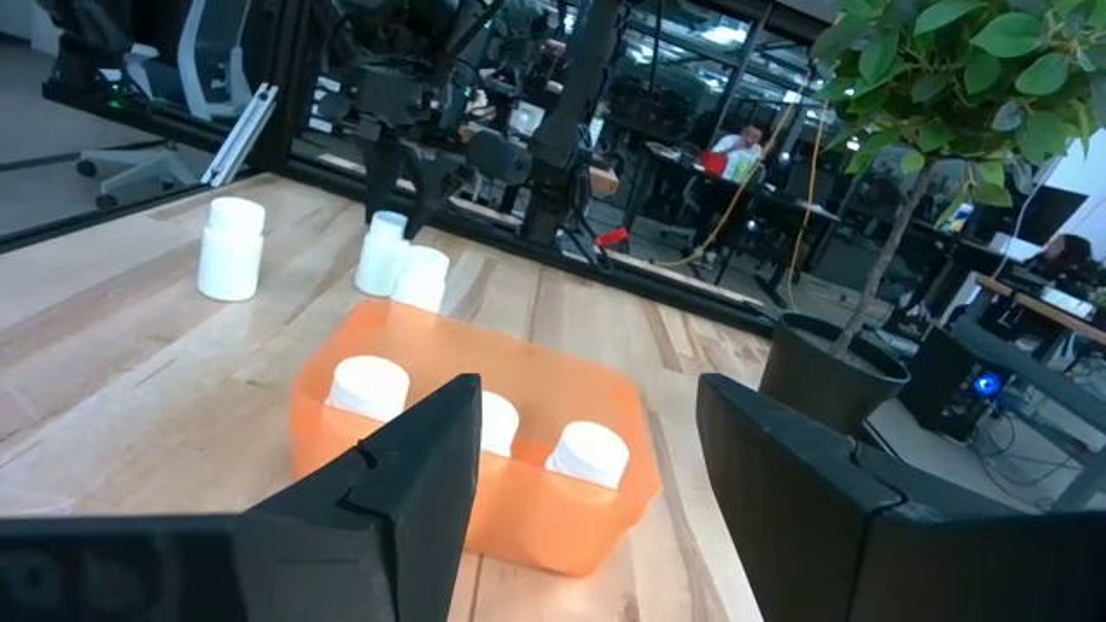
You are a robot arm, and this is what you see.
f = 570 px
Q1. If air were blown at the bottle at <232, 242> from the photo's middle outward, which way would the bottle at <232, 242> be pushed, right or left?
A1. Left

Q2. Suppose the image is cut down the middle and the two halves trade places. Would the bottle at <232, 242> then sit in the right-hand half?
A2. Yes

